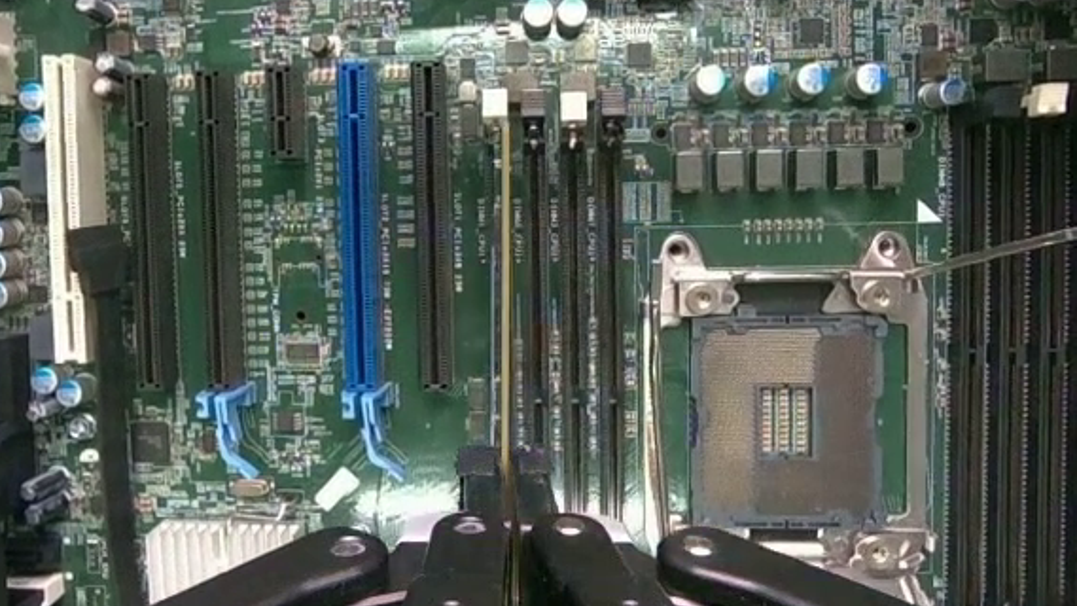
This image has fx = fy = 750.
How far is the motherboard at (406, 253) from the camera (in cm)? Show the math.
True span ≈ 28.1 cm
Endpoints: (24, 267), (1021, 231)
Span in pixels = √((1021 − 24)² + (267 − 231)²) = 998 px
Distance = focal length × true span / span in pixels = 750 × 28.1 / 998 = 21.1 cm
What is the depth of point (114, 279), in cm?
20.2
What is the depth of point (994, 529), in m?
0.20
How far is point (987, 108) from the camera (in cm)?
18.2
